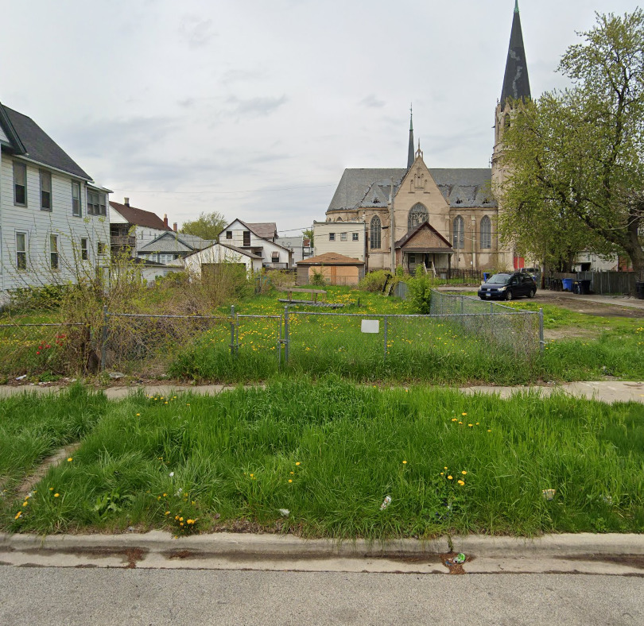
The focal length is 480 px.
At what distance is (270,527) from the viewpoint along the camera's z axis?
3.99m

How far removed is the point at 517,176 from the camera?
1213 inches

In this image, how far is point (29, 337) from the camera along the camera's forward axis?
368 inches

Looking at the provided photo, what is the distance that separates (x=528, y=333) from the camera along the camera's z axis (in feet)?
29.4

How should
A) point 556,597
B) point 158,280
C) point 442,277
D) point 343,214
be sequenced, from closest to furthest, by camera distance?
point 556,597, point 158,280, point 442,277, point 343,214

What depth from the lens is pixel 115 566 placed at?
364cm

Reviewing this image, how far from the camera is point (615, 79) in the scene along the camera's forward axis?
1133 inches

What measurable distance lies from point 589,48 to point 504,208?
405 inches

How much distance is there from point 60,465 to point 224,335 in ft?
18.6

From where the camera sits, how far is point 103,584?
3.42 metres

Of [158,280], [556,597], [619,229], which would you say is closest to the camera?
[556,597]

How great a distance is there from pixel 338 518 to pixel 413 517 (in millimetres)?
620

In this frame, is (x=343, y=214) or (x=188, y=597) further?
(x=343, y=214)

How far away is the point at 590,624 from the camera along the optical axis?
2949mm

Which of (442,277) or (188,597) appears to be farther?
(442,277)

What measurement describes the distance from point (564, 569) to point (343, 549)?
166cm

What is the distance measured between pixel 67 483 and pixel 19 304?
30.0ft

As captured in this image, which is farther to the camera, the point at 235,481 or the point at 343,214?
the point at 343,214

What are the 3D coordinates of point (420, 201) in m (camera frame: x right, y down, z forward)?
(13.75, -15.52, 66.81)

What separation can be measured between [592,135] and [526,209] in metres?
5.37

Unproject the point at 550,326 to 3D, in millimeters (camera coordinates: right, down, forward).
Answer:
(7937, 456, 16703)

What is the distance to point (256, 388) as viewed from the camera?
731 centimetres

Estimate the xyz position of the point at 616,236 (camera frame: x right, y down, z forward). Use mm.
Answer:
(18543, -4830, 30281)
